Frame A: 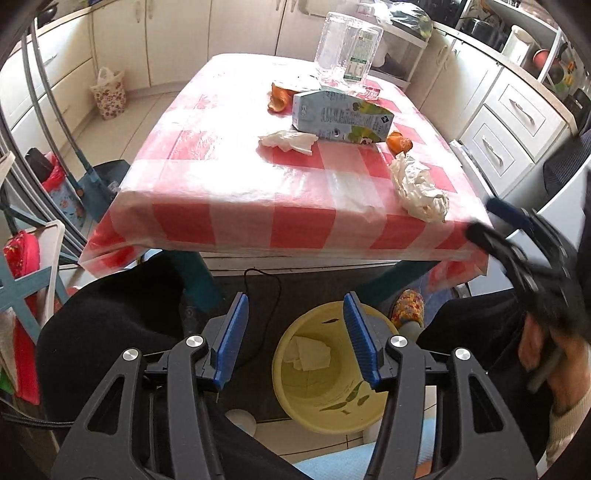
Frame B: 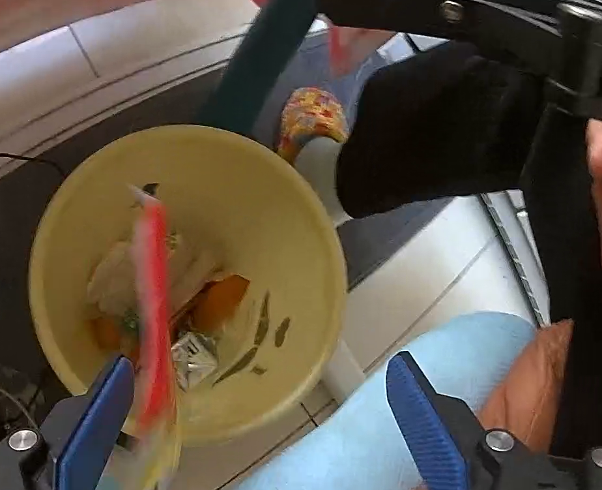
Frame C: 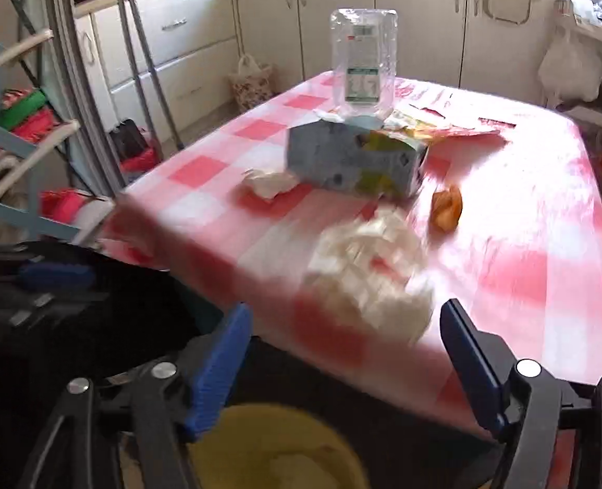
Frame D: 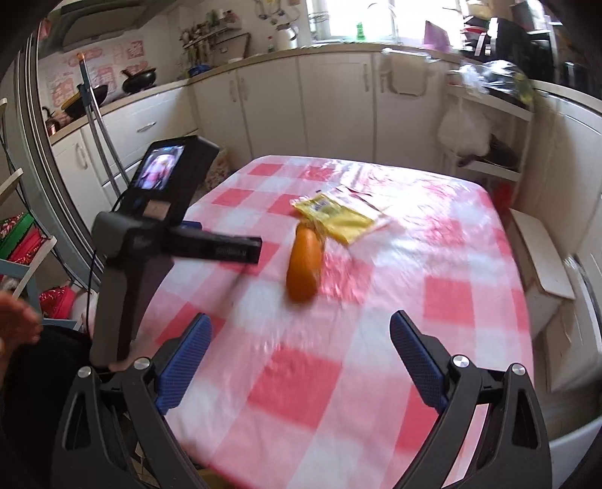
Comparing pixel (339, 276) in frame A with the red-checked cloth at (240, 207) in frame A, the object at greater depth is pixel (339, 276) in frame A.
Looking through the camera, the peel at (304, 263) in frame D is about 21 cm away.
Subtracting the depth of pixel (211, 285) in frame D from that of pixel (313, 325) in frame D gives -4 cm.
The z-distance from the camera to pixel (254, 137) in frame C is 40 cm.
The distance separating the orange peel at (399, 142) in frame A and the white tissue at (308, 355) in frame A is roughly 49 cm.
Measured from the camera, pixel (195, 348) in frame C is 9 cm away.
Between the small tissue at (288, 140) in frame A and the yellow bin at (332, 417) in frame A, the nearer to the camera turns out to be the small tissue.
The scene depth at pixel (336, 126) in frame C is 27 cm.
